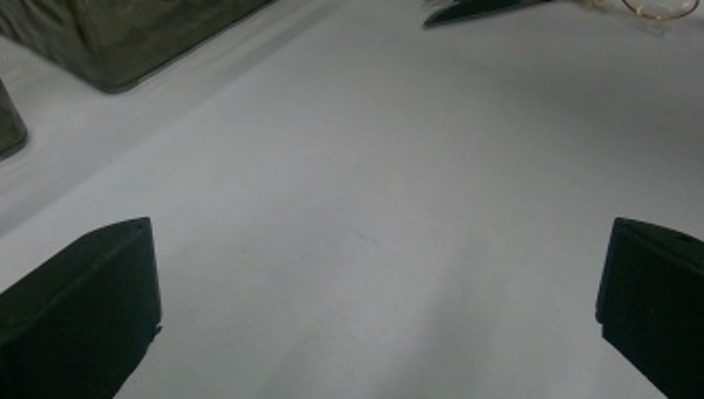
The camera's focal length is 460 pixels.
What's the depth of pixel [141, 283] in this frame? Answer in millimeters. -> 75 millimeters
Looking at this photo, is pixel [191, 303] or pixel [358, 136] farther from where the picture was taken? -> pixel [358, 136]
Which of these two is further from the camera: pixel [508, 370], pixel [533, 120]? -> pixel [533, 120]
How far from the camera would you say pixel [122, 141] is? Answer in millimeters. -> 182 millimeters
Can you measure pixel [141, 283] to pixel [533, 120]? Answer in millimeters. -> 202 millimeters
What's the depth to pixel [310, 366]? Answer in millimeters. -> 134 millimeters
